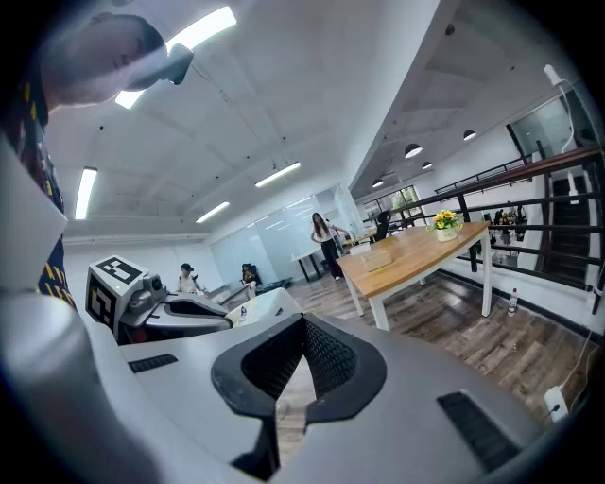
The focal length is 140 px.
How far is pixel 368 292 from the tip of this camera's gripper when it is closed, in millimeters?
608

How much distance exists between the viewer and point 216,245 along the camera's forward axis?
185.84 inches

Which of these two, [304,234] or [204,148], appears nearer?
[204,148]

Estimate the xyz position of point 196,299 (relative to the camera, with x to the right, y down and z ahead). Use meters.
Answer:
(-0.165, 0.087, 0.180)

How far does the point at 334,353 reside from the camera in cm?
6.8

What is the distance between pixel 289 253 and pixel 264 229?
113.4 cm

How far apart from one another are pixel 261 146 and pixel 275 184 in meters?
1.331

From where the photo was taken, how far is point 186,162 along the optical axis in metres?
2.382

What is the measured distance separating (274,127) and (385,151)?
429.1 cm

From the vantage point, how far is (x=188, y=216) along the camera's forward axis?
413.6 centimetres

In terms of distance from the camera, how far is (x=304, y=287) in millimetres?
3515

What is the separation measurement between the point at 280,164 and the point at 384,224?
137.18 inches

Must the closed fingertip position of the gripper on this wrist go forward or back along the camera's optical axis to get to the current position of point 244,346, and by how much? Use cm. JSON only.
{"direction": "back", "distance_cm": 4.7}

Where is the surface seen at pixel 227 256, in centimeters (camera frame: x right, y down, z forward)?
(-269.7, 49.1, 467.5)

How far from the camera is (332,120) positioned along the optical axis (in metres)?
2.705

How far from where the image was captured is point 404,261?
717 mm

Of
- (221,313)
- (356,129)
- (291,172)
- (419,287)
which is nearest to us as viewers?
(221,313)

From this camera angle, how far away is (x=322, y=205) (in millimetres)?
4332

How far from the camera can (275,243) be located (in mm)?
4423

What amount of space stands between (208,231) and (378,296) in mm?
5726

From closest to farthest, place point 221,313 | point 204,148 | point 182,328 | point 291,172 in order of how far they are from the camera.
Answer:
point 182,328 → point 221,313 → point 204,148 → point 291,172

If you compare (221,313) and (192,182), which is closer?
(221,313)

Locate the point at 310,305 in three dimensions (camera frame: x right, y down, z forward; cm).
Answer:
(11.8, 111.0, 238.7)

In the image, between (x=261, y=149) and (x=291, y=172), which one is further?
(x=291, y=172)

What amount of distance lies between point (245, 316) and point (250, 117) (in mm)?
3325

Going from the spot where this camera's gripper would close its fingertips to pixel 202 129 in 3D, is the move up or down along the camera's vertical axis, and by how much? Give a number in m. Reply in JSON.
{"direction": "up", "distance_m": 2.148}

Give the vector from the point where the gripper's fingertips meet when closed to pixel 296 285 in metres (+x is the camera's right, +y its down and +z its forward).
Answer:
(-0.211, 1.179, 3.947)
